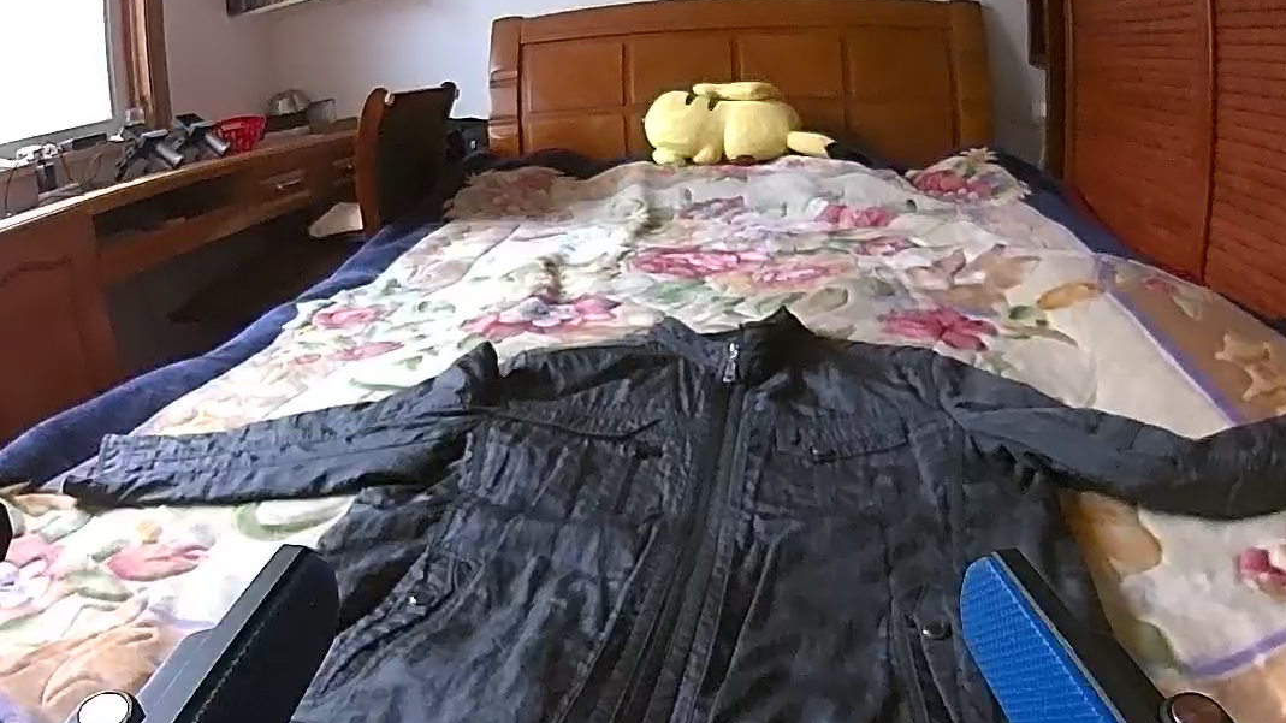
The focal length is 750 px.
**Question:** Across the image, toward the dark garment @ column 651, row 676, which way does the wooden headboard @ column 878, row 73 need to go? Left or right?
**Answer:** left

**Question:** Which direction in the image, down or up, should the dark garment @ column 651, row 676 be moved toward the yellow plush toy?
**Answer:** up

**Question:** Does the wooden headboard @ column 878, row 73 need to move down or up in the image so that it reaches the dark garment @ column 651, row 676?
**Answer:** down

